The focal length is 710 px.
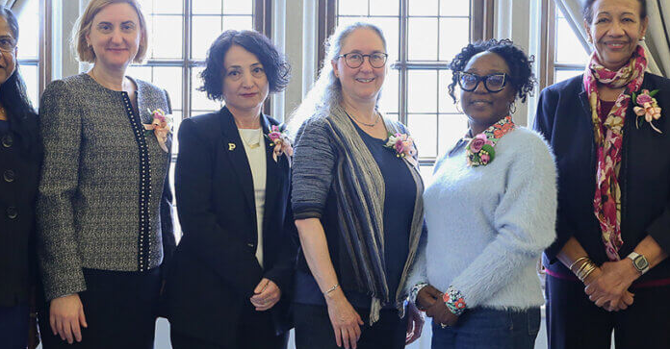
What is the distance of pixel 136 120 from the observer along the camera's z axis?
7.48 ft

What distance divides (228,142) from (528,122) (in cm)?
201

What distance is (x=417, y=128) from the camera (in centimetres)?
384

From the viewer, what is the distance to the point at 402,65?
12.4 feet

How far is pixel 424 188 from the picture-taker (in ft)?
7.26

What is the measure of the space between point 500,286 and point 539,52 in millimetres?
2065

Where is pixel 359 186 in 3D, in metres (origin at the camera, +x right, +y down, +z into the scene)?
(0.07, 0.04, 2.08)

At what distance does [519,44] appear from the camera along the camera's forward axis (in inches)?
143

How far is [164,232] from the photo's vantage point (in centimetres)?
240

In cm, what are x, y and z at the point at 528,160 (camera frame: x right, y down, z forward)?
(53, -4, 194)

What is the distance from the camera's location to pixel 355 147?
83.5 inches

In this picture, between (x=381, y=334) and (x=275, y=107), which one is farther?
(x=275, y=107)

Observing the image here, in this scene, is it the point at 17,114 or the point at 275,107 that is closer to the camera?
the point at 17,114

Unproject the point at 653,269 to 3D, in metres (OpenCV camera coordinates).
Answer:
(0.95, 0.28, 2.08)

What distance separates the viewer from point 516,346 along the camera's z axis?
1917 millimetres

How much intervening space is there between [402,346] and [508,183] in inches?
25.2

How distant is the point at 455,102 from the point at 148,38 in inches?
41.8

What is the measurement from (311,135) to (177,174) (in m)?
0.42

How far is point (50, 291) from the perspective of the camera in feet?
7.05

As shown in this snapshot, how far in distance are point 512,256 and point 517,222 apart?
9 cm
